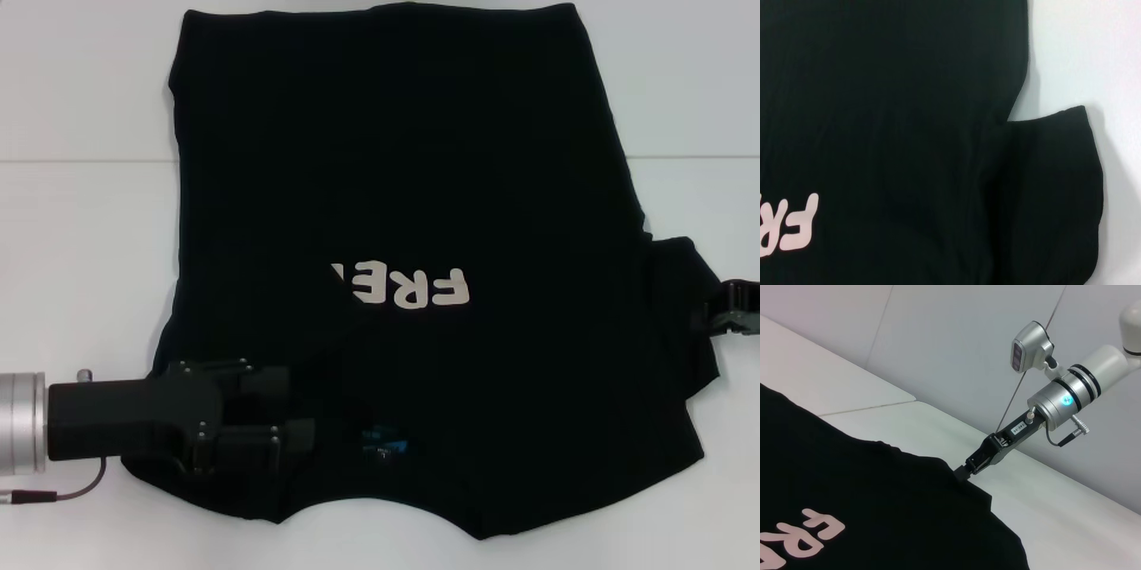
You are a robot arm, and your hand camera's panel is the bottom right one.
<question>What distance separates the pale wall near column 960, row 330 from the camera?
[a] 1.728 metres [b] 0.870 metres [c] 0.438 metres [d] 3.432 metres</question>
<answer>b</answer>
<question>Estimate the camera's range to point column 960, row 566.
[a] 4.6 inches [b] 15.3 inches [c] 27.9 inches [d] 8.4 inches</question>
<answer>b</answer>
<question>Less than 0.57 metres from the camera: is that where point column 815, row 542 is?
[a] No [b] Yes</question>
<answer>b</answer>
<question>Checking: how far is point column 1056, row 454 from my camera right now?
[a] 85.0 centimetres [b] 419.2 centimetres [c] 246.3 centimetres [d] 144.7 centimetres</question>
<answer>a</answer>
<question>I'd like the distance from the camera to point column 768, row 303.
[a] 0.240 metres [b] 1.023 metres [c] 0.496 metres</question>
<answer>b</answer>
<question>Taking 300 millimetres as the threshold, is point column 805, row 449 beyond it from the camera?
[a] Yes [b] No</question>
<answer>a</answer>
